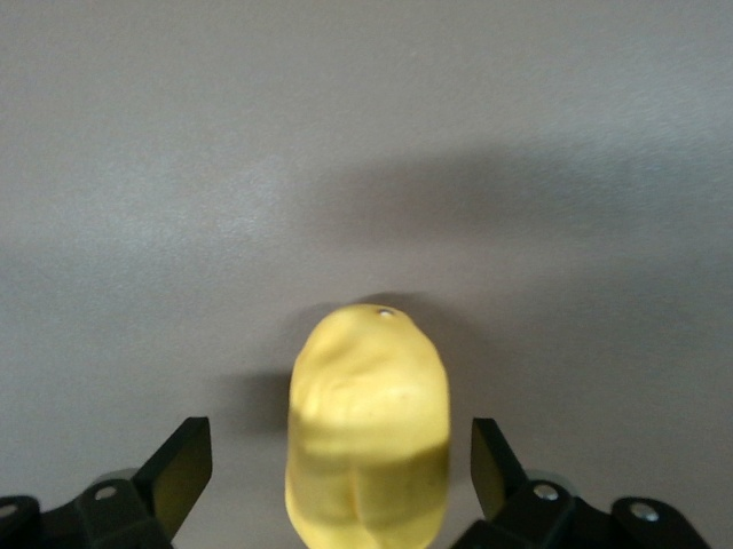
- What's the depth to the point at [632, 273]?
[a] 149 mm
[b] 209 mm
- [a] 149 mm
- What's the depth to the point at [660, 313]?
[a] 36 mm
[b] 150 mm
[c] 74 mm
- [b] 150 mm
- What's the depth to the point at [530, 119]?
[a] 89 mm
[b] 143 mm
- [b] 143 mm
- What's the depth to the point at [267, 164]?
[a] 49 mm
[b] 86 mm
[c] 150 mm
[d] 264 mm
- [c] 150 mm
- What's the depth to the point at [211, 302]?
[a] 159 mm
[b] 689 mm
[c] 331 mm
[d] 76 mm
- [a] 159 mm
